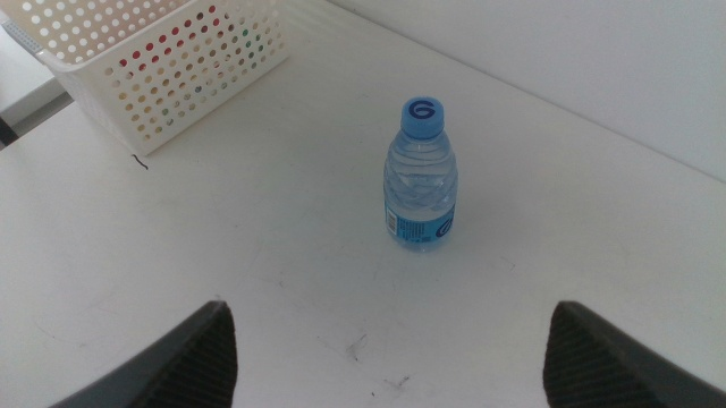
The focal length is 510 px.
Input: What's the distance from my viewpoint to the bottle at <422, 175>?
(a) 209 millimetres (b) 426 millimetres
Output: (b) 426 millimetres
Input: Work out whether the point at <447, 121> or the point at <261, 265> is the more distant one.
(a) the point at <447, 121> (b) the point at <261, 265>
Output: (a) the point at <447, 121>
Input: need distance the point at <447, 121> to the bottle at <422, 175>
(a) 202 millimetres (b) 117 millimetres
Output: (a) 202 millimetres
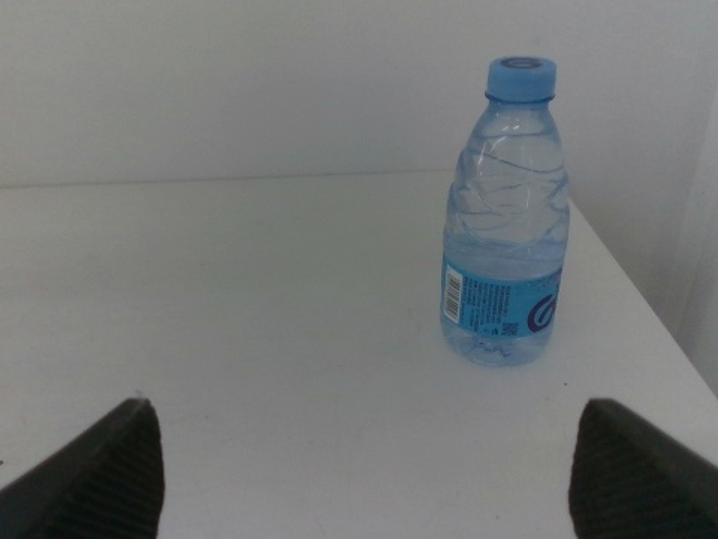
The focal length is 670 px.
Input: What's the distance from my viewpoint to the point at <228, 391>?
(a) 1714 millimetres (b) 628 millimetres (c) 380 millimetres (d) 1037 millimetres
Output: (c) 380 millimetres
Input: Work out whether the blue cap at <521, 83> or the point at <89, 508> is the more distant one.
(a) the blue cap at <521, 83> (b) the point at <89, 508>
Output: (a) the blue cap at <521, 83>
Input: need distance the blue cap at <521, 83> to the point at <247, 472>
(a) 225 millimetres (b) 380 millimetres
Output: (a) 225 millimetres
